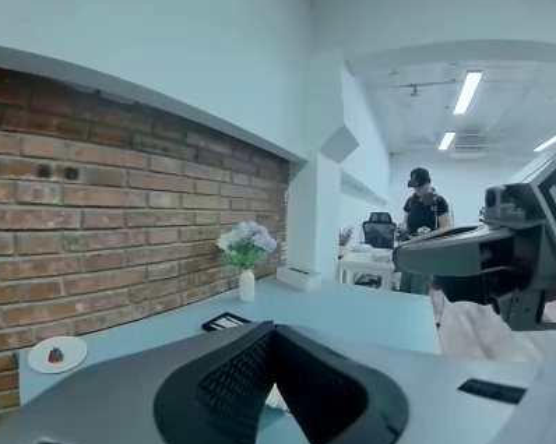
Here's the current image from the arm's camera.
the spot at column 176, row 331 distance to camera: 54.6 cm.
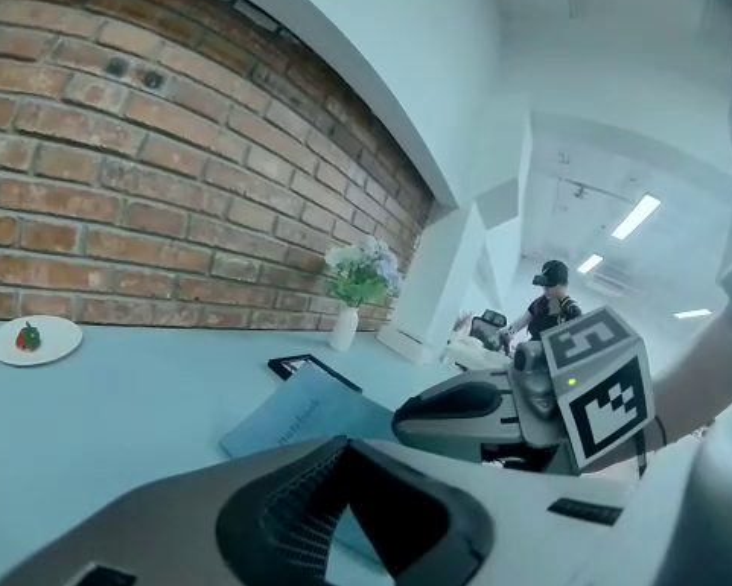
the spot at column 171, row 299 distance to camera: 36.2 cm.
